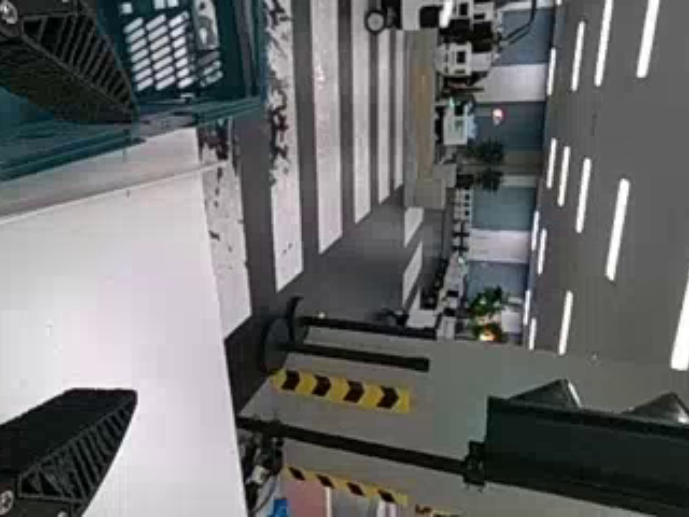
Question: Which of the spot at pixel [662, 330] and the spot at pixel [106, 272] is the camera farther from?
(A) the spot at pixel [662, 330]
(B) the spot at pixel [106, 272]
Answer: A

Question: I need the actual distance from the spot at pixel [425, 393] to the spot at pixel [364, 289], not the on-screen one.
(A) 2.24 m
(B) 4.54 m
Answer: A

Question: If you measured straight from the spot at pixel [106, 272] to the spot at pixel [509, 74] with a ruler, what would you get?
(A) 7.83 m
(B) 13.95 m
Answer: B

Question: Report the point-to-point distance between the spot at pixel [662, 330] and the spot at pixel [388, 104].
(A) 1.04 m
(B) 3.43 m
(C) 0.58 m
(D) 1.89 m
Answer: B

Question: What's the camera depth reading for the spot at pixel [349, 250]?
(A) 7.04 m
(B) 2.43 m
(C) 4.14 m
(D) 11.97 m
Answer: C

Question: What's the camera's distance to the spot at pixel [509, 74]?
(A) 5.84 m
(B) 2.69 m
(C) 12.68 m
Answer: C

